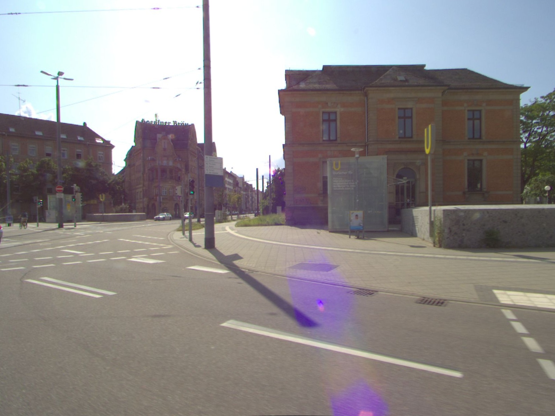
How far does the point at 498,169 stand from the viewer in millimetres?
28161

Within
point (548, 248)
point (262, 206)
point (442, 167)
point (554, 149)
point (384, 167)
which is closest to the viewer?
point (548, 248)

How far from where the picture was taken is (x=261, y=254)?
1209 cm

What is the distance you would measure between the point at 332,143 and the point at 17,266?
23.4 meters

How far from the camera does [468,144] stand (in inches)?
1106

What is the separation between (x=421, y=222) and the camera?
14.9 metres

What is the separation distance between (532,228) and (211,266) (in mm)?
10745

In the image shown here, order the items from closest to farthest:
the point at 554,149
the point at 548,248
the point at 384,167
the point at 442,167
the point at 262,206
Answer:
the point at 548,248 → the point at 384,167 → the point at 442,167 → the point at 554,149 → the point at 262,206

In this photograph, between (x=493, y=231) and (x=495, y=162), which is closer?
(x=493, y=231)

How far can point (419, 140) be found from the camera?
27642 mm

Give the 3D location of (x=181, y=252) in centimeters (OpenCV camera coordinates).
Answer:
(-374, 168, 1340)

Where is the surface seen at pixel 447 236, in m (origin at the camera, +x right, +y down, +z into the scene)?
(5.99, 0.95, 11.73)

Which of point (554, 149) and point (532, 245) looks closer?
point (532, 245)

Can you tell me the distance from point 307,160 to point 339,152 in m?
2.73

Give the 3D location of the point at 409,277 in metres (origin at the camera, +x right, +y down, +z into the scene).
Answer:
(3.08, 1.57, 7.82)

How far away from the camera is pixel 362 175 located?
19587 millimetres

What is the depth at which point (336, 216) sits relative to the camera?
19.9m

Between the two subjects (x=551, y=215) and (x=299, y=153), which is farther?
(x=299, y=153)

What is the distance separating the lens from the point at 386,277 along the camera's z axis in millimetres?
7938

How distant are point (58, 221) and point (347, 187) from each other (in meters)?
50.5

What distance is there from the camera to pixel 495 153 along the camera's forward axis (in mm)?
28173

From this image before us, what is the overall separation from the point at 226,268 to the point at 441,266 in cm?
590

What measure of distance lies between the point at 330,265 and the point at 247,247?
17.7 feet
